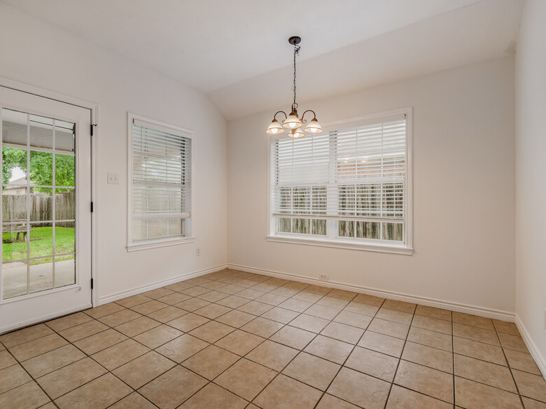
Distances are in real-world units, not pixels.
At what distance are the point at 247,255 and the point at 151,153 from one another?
219 centimetres

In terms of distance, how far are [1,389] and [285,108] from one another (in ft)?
13.6

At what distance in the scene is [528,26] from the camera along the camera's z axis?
7.58 ft

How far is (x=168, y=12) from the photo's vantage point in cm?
257

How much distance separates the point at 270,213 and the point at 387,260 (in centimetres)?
183

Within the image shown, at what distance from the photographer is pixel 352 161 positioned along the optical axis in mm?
3735

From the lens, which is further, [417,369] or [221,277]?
[221,277]

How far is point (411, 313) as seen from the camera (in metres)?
3.01

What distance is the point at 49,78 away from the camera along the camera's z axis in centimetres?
268

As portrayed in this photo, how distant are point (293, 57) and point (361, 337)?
314 centimetres

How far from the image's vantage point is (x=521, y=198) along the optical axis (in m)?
2.58

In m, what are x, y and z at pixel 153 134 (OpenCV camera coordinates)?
(-1.64, -0.96, 3.75)

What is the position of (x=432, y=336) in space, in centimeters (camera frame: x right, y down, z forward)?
(140, 116, 250)

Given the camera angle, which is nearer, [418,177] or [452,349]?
[452,349]

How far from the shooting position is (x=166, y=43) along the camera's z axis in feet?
10.1

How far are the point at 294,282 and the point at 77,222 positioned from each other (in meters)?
2.87

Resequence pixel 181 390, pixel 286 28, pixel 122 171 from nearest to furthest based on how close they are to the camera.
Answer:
1. pixel 181 390
2. pixel 286 28
3. pixel 122 171

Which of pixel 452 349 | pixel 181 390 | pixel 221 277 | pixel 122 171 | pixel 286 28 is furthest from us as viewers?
pixel 221 277

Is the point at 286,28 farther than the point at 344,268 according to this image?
No

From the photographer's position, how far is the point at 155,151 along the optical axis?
12.4 ft

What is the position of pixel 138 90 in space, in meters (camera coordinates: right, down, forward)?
(-1.71, -1.45, 3.49)

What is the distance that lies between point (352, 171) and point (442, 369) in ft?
7.77

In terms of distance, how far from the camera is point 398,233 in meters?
3.50
